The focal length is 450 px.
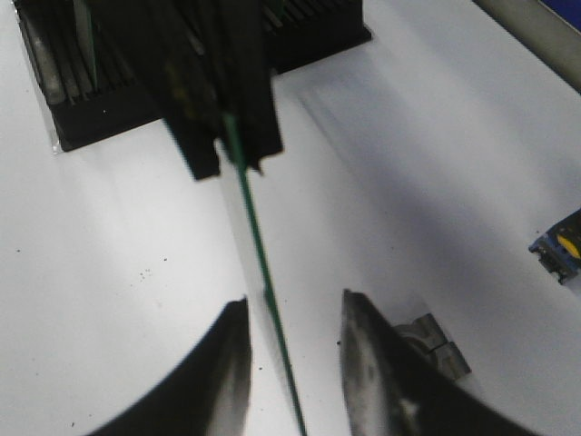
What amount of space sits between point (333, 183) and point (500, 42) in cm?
21.0

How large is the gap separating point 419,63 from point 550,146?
0.400 ft

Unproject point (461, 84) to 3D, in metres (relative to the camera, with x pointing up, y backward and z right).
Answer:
(0.100, -0.367, 0.142)

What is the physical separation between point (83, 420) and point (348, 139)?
0.248 metres

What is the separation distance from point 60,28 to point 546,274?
38.9 centimetres

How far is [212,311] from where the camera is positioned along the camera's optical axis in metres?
0.274

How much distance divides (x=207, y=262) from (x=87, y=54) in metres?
0.175

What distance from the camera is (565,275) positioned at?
0.910ft

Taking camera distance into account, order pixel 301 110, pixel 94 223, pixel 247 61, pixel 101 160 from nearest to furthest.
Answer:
pixel 247 61
pixel 94 223
pixel 101 160
pixel 301 110

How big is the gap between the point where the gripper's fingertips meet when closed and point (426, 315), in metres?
0.168

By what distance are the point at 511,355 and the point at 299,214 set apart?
0.153 meters

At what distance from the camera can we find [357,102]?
35.9 centimetres

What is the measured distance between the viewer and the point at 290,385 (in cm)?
24.9

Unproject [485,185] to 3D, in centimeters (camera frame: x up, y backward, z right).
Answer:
(1.5, -31.9, 14.0)

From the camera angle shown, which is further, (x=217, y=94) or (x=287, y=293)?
(x=287, y=293)

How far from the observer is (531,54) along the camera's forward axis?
15.12 inches

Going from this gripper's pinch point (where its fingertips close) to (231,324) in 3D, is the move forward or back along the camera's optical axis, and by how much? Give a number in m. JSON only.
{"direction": "back", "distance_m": 0.020}

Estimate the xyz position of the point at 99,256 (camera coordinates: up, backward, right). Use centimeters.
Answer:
(-3.2, -29.1, -12.2)

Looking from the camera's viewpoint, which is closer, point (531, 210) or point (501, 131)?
point (531, 210)

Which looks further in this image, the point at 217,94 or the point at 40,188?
the point at 40,188

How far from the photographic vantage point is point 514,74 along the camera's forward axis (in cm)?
37.2

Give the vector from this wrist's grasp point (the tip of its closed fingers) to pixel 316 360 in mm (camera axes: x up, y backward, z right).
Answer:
(-56, -144, 14)

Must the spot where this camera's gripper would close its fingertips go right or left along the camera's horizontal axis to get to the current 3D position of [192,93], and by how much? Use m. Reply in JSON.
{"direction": "left", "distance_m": 0.019}

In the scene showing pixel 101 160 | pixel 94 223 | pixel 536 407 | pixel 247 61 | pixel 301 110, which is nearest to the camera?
pixel 247 61

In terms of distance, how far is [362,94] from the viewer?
0.363 m

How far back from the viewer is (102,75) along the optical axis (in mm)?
323

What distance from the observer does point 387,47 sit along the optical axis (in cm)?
38.9
